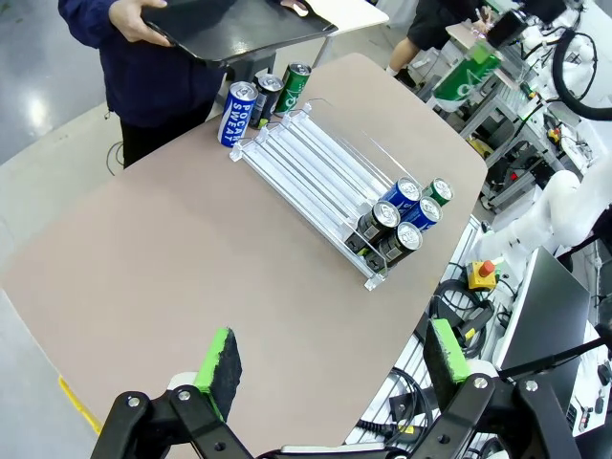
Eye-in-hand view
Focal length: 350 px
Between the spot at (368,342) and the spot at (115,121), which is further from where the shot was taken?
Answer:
The spot at (115,121)
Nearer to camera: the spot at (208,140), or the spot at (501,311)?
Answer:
The spot at (208,140)
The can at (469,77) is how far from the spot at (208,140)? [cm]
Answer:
Approx. 49.2 centimeters
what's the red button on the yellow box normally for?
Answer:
It's normally used as an emergency stop to shut a machine down quickly.
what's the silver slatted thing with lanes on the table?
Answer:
It's a rack that holds drink cans in rows.
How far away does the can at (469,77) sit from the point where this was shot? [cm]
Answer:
Approx. 43.8 centimeters
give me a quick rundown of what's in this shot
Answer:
A brown table holds a metal rack and several drink cans, with a person holding a black tray on the far side, a gripper in the foreground and lab equipment to the right.
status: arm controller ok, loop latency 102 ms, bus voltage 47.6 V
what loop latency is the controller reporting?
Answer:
Loop latency is 102 ms.
